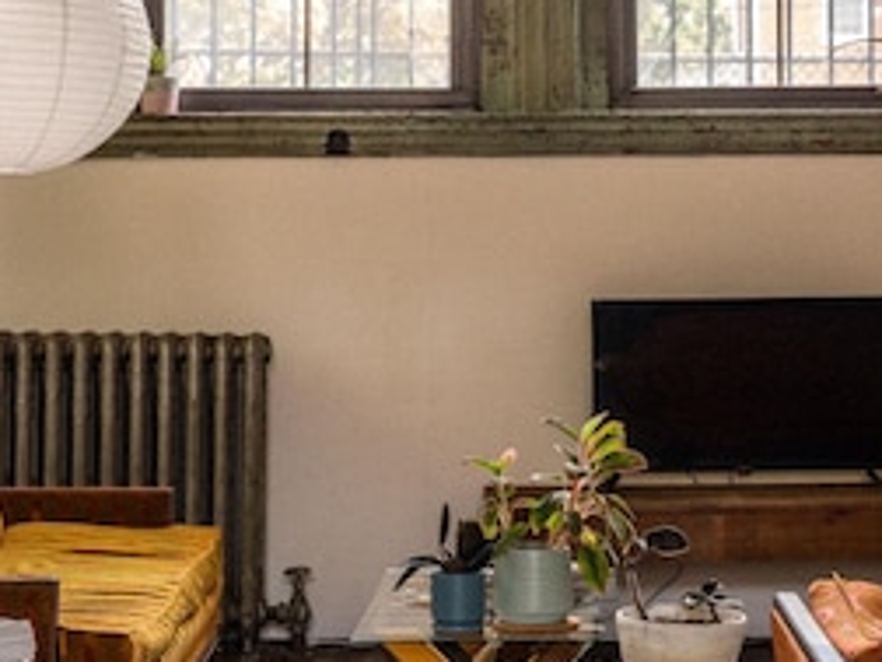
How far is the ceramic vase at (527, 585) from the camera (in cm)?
455.5
